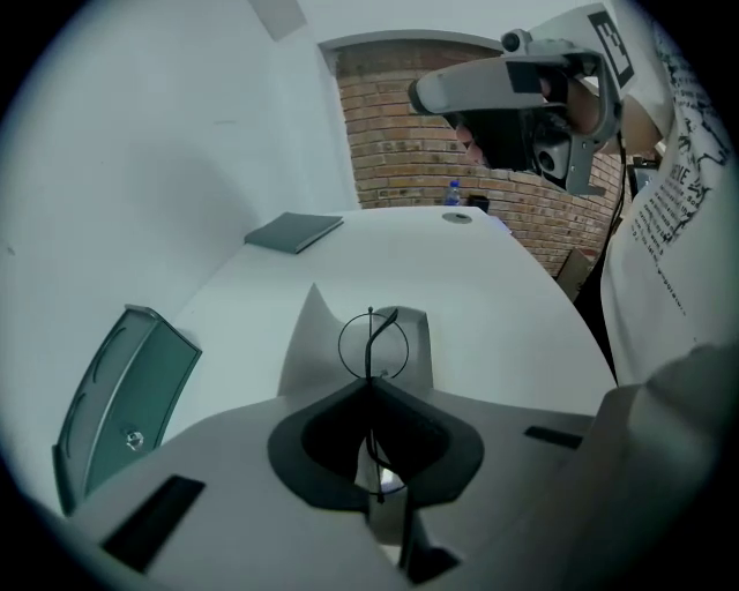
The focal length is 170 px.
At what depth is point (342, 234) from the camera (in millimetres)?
361

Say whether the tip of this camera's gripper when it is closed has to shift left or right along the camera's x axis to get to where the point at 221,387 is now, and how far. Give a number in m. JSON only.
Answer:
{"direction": "left", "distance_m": 0.165}

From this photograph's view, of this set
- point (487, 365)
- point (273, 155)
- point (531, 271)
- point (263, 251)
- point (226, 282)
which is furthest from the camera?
point (273, 155)

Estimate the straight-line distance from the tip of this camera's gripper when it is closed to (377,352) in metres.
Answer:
0.050

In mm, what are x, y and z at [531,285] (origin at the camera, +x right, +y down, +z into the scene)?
(234, -13, 199)

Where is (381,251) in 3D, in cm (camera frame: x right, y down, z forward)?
(2.0, -7.5, 29.5)

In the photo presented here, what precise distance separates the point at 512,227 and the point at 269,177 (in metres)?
1.478

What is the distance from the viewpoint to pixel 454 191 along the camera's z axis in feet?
2.854

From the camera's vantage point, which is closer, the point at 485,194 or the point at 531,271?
the point at 531,271

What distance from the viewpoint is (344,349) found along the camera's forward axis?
165 mm

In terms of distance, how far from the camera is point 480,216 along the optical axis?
0.394 meters

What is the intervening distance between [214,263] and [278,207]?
0.336 meters

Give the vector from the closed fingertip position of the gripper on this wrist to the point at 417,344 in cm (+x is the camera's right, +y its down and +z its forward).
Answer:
(3.8, -0.5, 5.1)

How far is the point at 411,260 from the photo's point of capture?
0.874 ft

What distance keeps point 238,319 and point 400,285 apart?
22.8 centimetres

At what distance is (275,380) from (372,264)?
0.657ft

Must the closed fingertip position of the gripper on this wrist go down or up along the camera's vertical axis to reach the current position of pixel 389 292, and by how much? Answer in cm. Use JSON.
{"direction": "up", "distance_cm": 5.6}

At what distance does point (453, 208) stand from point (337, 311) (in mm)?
457

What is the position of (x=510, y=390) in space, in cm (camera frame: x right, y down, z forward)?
(12.0, 8.3, 11.4)

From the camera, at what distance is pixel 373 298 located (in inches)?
8.38

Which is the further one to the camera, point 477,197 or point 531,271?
point 477,197

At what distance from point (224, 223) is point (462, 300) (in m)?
0.512

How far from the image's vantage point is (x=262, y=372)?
15.0cm

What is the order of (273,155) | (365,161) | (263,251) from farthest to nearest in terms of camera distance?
(365,161)
(273,155)
(263,251)

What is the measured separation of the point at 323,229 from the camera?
36.7 cm

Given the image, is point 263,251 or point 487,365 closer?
point 487,365

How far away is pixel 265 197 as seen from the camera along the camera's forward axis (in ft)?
1.519
